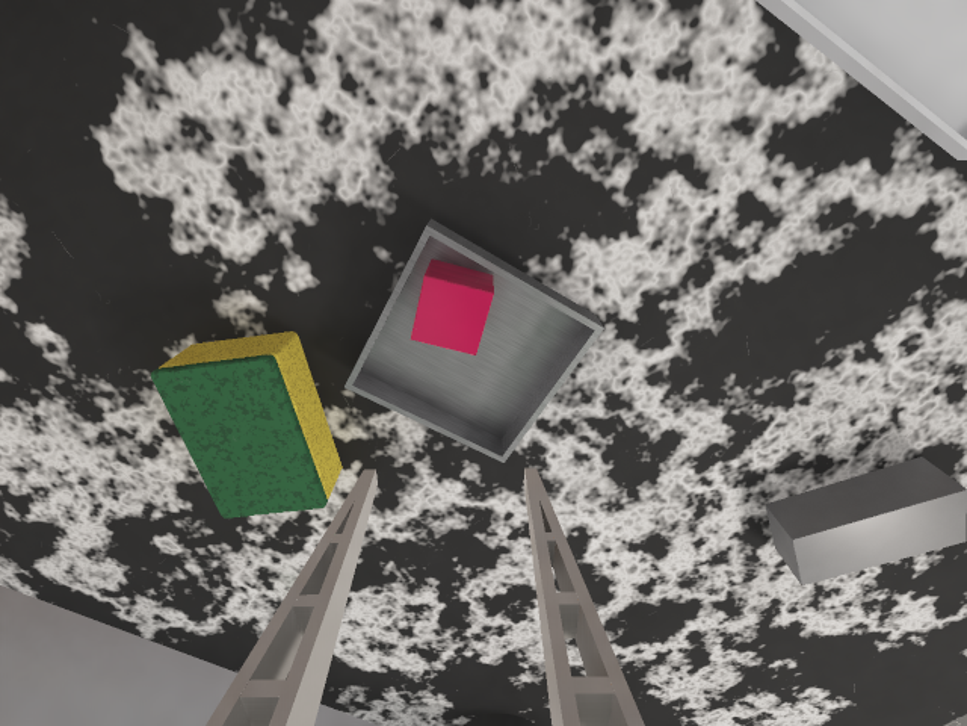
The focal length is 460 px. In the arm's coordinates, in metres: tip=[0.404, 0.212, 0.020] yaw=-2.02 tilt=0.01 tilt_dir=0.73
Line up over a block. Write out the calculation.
Block: at (452, 307)
Going straight down, the gripper lands at: (464, 338)
Offset right in the image ≈ -0.006 m
Offset up in the image ≈ 0.018 m
Image right, in the arm's axes = (cos(yaw), sin(yaw)) = (cos(-2.02), sin(-2.02)) = (-0.434, -0.901)
Image up, in the arm's axes = (-sin(yaw), cos(yaw)) = (0.901, -0.434)
Move = offset right × image right + offset up × image up = -0.006 × (-0.434, -0.901) + 0.018 × (0.901, -0.434) = (0.019, -0.002) m
Target = tip + move = (0.404, 0.212) + (0.019, -0.002) = (0.423, 0.210) m
Distance to move = √(0.019² + (-0.002)²) = 0.019 m
Lined up before the move (within 0.02 m)? 0.019 < 0.02, so yes
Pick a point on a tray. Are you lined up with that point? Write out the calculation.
Tray: at (503, 365)
Going straight down, the gripper lands at: (464, 338)
Offset right in the image ≈ 0.023 m
Offset up in the image ≈ -0.033 m
Image right, in the arm's axes = (cos(yaw), sin(yaw)) = (cos(-2.02), sin(-2.02)) = (-0.434, -0.901)
Image up, in the arm's axes = (-sin(yaw), cos(yaw)) = (0.901, -0.434)
Move = offset right × image right + offset up × image up = 0.023 × (-0.434, -0.901) + (-0.033) × (0.901, -0.434) = (-0.040, -0.006) m
Target = tip + move = (0.404, 0.212) + (-0.040, -0.006) = (0.364, 0.206) m
Distance to move = √((-0.040)² + (-0.006)²) = 0.040 m
Lined up (within 0.02 m)? 0.040 ≥ 0.02, so no
